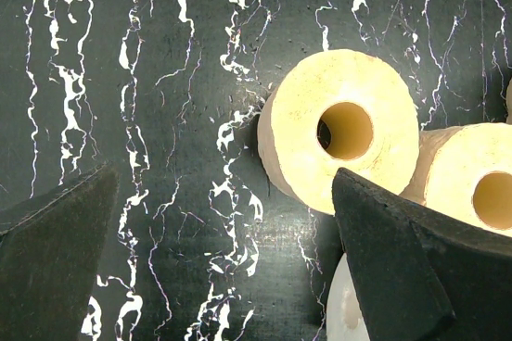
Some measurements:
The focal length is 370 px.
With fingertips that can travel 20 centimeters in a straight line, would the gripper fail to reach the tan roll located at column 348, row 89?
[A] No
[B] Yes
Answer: A
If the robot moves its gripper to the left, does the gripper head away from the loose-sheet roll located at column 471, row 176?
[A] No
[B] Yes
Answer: B
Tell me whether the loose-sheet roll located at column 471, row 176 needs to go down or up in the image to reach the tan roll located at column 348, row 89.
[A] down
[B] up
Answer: B
